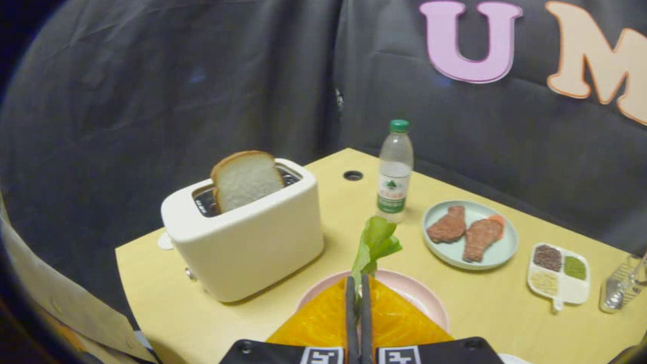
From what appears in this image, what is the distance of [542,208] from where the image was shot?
1.654 feet

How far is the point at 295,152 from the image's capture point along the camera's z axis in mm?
871

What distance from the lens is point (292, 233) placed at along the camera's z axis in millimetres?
335

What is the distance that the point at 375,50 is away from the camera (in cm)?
72.3

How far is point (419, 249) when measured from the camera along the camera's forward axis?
425mm

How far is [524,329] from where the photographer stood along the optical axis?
0.218 meters

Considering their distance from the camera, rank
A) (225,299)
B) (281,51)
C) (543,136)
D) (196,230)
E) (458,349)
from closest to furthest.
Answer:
(458,349) → (196,230) → (225,299) → (543,136) → (281,51)

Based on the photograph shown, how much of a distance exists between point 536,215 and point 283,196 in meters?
0.713

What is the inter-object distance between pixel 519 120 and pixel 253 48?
2.598 ft

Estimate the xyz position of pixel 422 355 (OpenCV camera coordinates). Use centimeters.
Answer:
(2.9, 6.5, 5.6)

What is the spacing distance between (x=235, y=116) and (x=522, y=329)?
2.913 feet

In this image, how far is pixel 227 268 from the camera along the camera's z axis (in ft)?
0.929

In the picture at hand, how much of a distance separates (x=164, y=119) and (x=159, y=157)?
0.124 meters

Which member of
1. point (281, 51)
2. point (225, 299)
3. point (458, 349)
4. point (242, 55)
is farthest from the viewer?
point (281, 51)

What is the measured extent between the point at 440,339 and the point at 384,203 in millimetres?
398

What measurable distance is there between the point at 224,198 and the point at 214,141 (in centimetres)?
48.5

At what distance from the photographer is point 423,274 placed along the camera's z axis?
0.371 metres

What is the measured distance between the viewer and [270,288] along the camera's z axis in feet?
1.169

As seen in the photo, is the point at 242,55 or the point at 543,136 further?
the point at 242,55

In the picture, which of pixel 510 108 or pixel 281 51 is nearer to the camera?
pixel 510 108

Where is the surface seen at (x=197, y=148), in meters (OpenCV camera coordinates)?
(-0.380, -0.112, 0.668)

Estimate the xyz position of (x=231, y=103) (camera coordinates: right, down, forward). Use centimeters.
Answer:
(-28.1, -26.2, 67.1)

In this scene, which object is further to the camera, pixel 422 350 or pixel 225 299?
pixel 225 299
